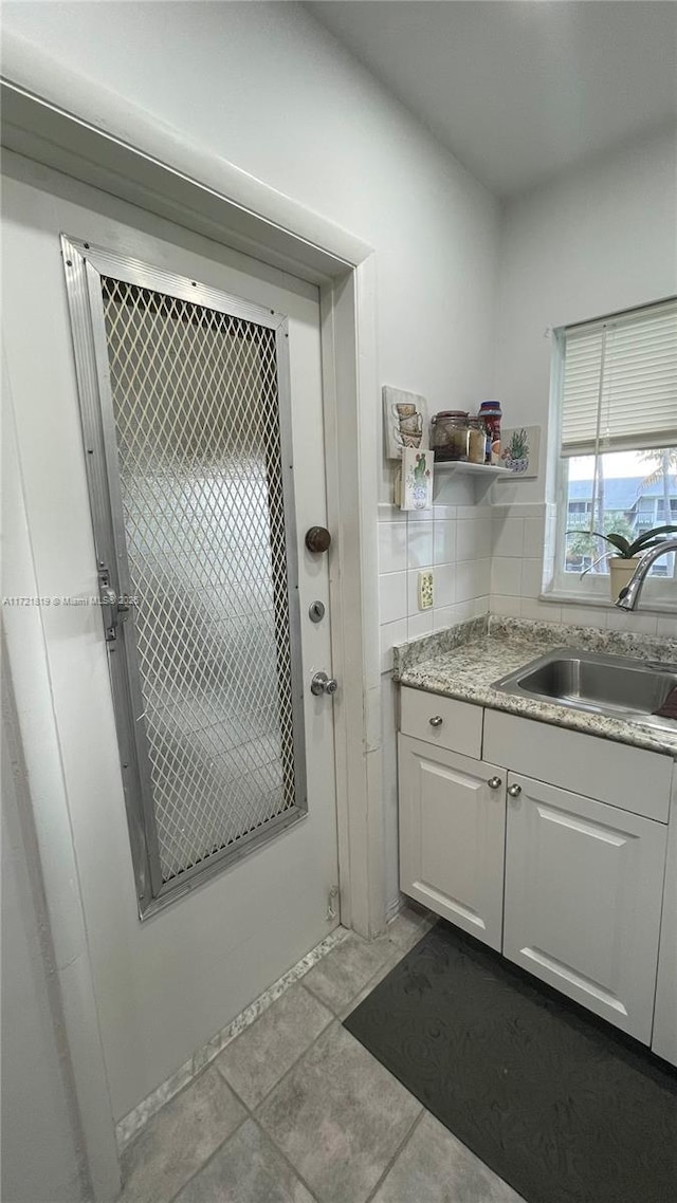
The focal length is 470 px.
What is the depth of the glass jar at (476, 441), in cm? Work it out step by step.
Opposite edges: (477, 418), (476, 464)
True size: about 14.3 cm
Apparent size = sqrt((477 - 476)^2 + (464 - 418)^2) = 46 px
Distance from the camera = focal length * true size / apparent size = 470 * 14.3 / 46 = 146.1 cm
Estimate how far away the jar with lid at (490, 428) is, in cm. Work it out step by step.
Opposite edges: (490, 400), (490, 463)
True size: about 21.3 cm
Apparent size = 463 - 400 = 63 px
Distance from the camera = focal length * true size / apparent size = 470 * 21.3 / 63 = 158.9 cm
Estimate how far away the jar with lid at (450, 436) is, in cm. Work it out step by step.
Opposite edges: (450, 410), (450, 462)
True size: about 15.9 cm
Apparent size = 462 - 410 = 52 px
Distance from the camera = focal length * true size / apparent size = 470 * 15.9 / 52 = 143.7 cm
